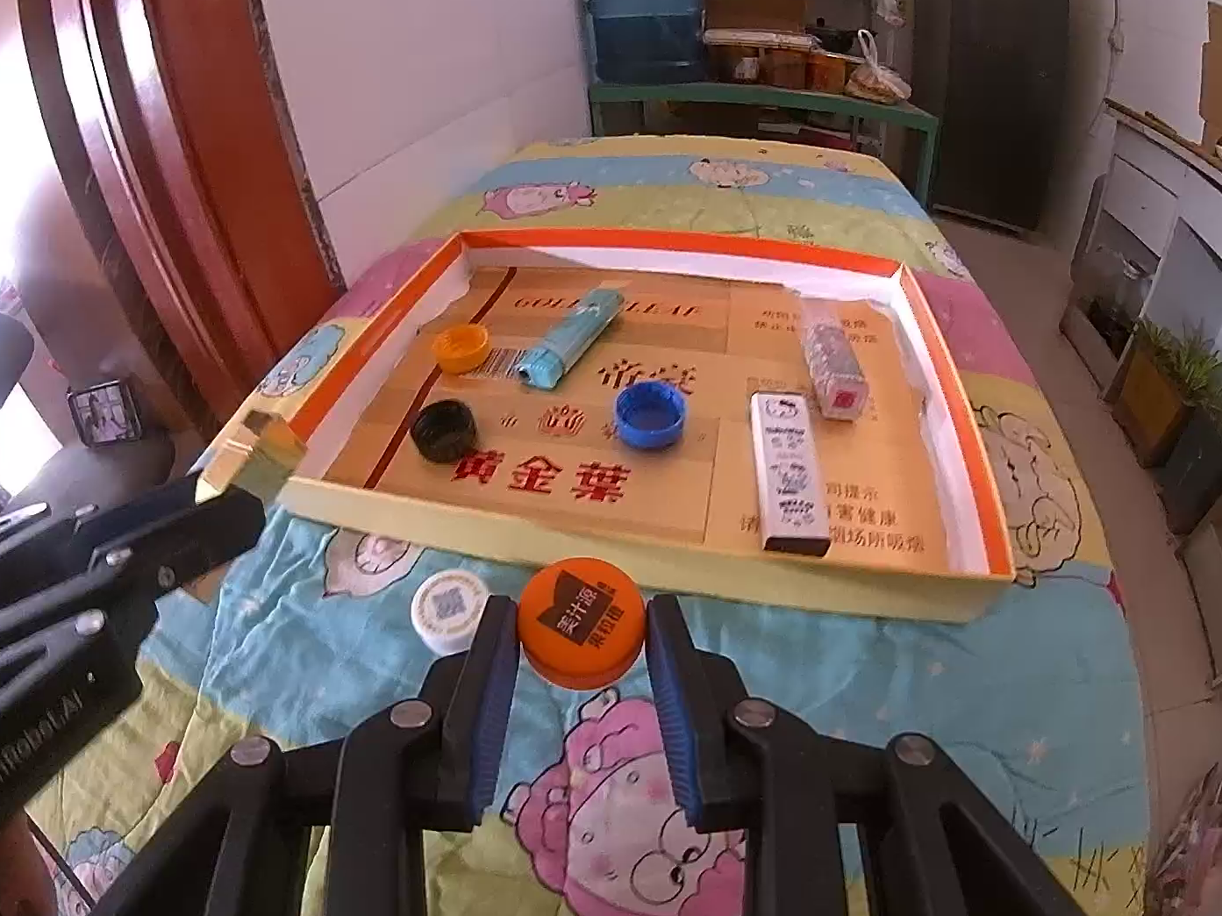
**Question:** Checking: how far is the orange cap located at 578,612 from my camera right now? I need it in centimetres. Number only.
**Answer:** 11.8

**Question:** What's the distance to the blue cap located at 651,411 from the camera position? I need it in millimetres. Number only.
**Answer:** 240

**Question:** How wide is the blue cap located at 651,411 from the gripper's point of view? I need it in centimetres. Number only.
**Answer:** 3.1

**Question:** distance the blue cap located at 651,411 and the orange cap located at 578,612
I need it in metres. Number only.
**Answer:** 0.139

